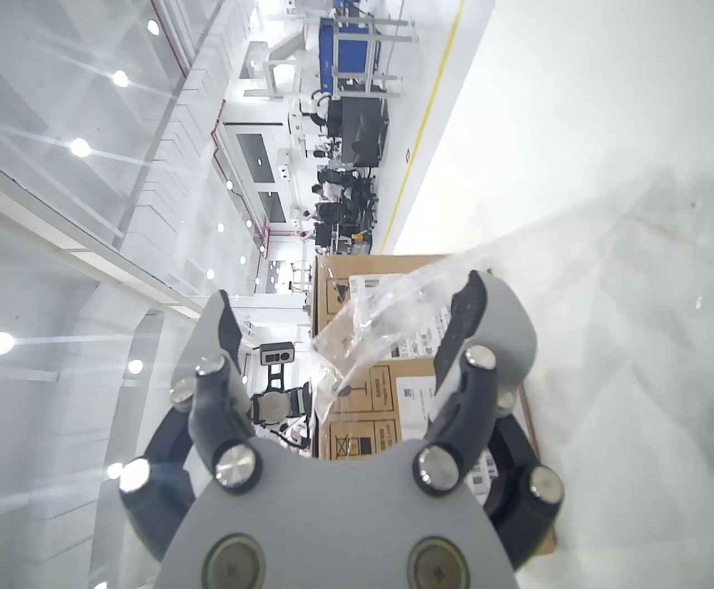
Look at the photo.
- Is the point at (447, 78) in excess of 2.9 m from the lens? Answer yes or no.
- No.
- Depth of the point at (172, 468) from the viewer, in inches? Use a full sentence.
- The point at (172, 468) has a depth from the camera of 3 in.
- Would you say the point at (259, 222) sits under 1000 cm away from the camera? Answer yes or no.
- Yes.
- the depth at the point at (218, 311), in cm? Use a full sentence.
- The point at (218, 311) lies at roughly 11 cm from the camera.
